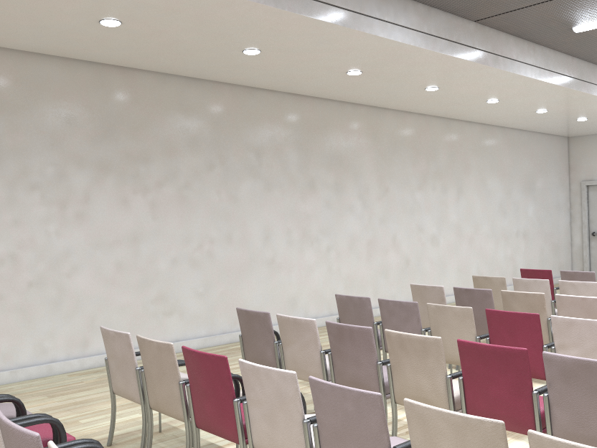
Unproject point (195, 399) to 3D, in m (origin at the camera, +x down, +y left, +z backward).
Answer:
(1.05, 0.62, -3.83)

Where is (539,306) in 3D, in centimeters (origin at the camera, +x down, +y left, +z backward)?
(79, -228, -608)

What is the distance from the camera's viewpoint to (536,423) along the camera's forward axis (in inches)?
141

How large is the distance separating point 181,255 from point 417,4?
413cm

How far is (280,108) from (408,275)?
3.96 metres

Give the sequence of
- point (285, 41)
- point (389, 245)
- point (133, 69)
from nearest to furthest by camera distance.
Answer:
point (285, 41)
point (133, 69)
point (389, 245)

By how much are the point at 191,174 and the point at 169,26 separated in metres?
2.54

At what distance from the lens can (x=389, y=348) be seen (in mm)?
4265

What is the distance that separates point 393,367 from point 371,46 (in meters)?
3.91

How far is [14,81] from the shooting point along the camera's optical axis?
6.71 meters

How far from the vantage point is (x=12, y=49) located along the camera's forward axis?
264 inches

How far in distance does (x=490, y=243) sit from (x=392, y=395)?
945cm

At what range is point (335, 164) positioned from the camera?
32.9 ft

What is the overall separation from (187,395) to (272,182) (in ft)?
18.1

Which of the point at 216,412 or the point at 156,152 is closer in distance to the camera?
the point at 216,412

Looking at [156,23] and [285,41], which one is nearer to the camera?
[156,23]

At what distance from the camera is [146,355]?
4161 millimetres

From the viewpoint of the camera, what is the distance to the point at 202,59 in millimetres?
7267

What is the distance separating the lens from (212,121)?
844cm

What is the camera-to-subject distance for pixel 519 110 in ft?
37.3

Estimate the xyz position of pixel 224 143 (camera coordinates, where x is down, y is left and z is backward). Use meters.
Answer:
(-1.08, 1.00, -8.59)

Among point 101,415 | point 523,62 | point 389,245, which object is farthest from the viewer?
point 389,245

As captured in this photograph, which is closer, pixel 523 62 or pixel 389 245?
pixel 523 62
